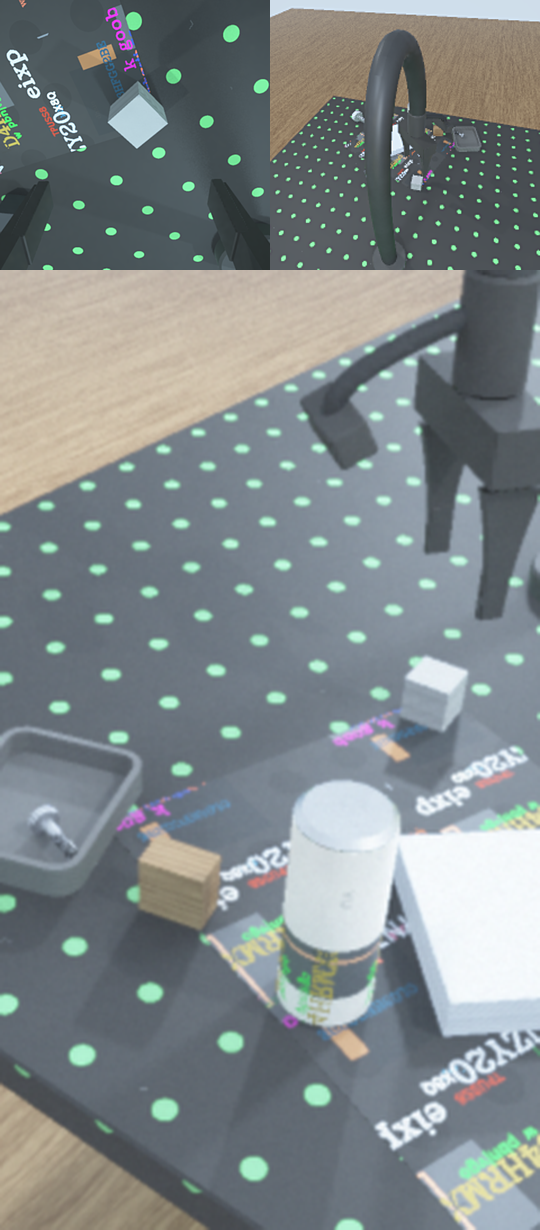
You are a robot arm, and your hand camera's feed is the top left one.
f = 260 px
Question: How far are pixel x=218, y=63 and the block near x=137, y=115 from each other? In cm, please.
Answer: They're about 8.3 cm apart.

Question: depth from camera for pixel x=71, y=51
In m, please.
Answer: Approximately 0.210 m.

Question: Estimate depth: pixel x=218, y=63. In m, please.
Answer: Depth: 0.217 m.

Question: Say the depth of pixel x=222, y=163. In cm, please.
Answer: Close to 26.6 cm.

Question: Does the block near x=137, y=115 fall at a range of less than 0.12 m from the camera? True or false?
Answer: false

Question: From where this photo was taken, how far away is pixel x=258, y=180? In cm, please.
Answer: 27.8 cm or so.

